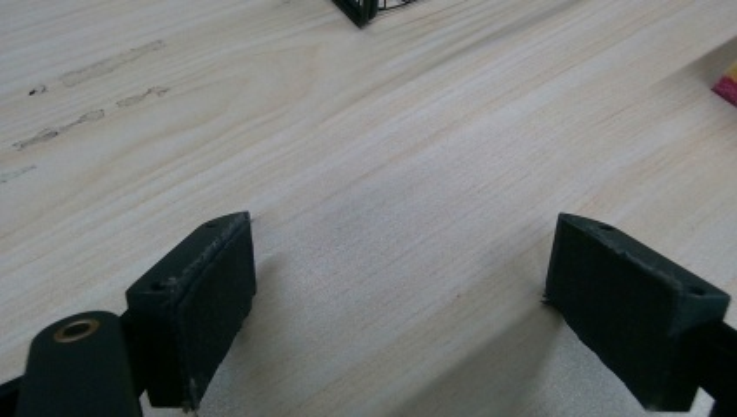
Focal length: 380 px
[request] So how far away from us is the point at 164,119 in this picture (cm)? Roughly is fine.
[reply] I'd say 13 cm.
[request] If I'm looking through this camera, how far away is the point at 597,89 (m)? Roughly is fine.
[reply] About 0.14 m.
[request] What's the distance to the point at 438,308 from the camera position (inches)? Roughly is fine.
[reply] 4 in, roughly.
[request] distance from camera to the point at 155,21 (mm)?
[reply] Somewhere near 159 mm.
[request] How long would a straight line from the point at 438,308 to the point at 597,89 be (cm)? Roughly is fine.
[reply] I'd say 11 cm.
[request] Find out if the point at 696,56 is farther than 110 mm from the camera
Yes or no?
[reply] yes
